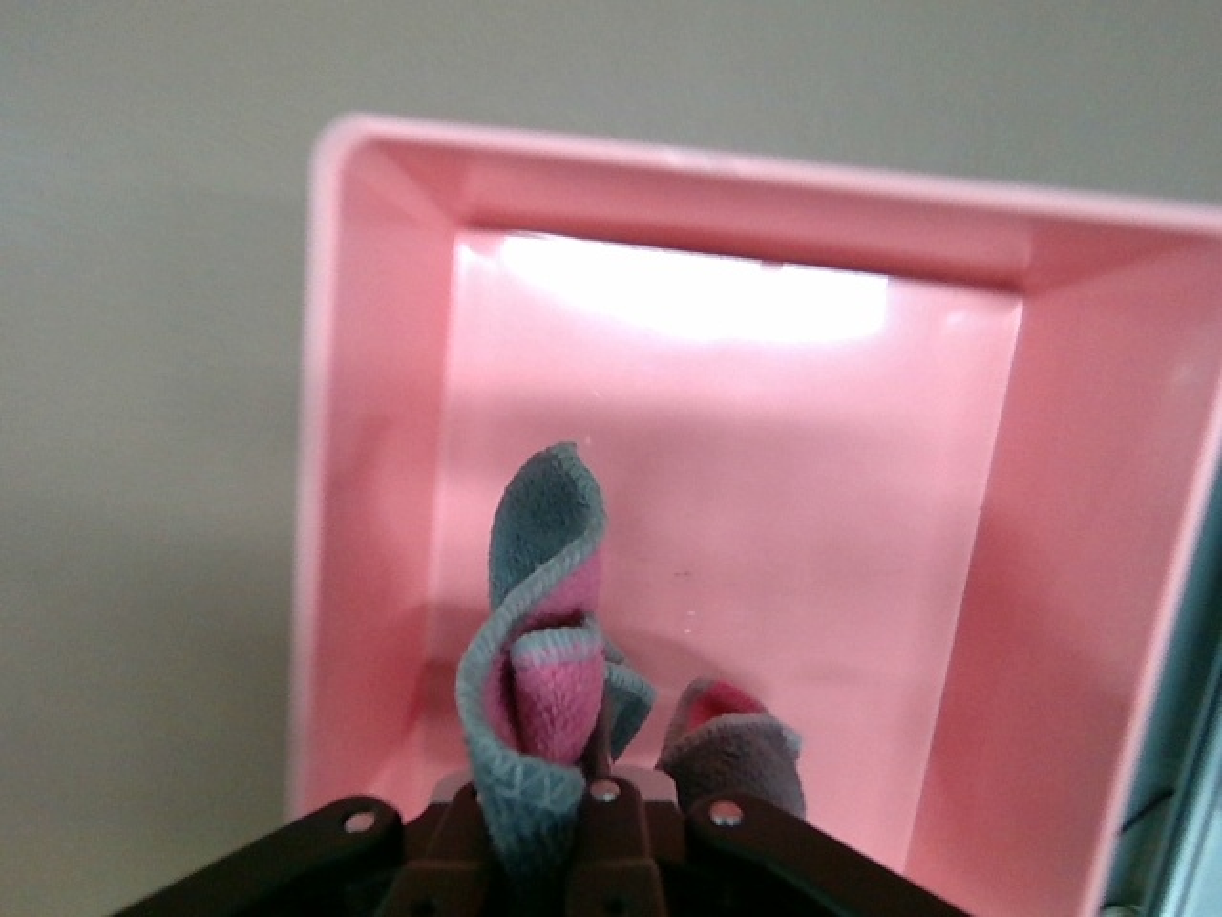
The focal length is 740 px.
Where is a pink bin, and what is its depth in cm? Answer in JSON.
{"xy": [892, 421], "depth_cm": 29.1}
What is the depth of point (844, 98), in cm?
27.3
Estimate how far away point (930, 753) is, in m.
0.313
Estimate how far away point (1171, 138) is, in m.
0.270
